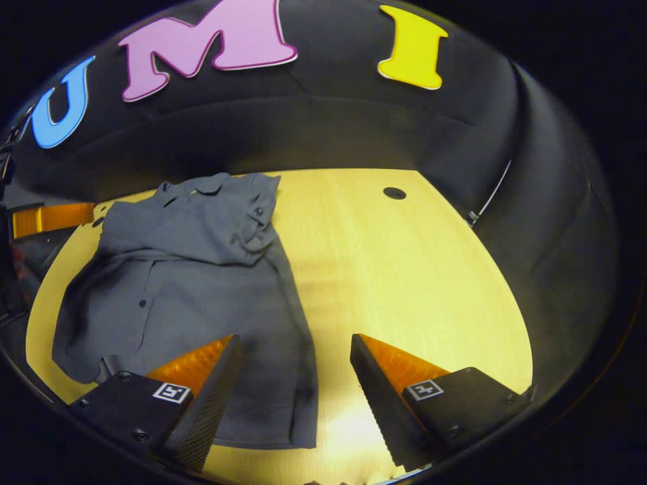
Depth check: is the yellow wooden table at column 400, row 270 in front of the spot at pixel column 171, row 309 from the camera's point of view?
no
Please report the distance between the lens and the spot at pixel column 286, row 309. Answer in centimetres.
roughly 24.8 centimetres
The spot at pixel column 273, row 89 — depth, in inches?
roughly 12.1 inches
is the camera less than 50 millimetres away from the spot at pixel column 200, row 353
no
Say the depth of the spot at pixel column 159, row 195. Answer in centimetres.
roughly 42.8 centimetres
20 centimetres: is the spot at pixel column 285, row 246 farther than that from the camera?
yes
